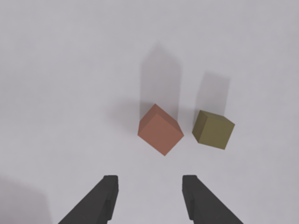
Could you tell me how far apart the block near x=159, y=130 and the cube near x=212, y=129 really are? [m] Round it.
0.05 metres
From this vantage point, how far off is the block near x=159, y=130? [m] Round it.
0.17 metres
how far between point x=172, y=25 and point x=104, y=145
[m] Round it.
0.15 metres
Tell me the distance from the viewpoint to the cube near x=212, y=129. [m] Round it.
0.18 metres
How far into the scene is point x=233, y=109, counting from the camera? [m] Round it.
0.21 metres
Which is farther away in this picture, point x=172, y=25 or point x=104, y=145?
point x=104, y=145
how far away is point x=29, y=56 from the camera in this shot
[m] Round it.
0.19 metres
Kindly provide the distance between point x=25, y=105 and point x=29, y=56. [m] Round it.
0.05 metres
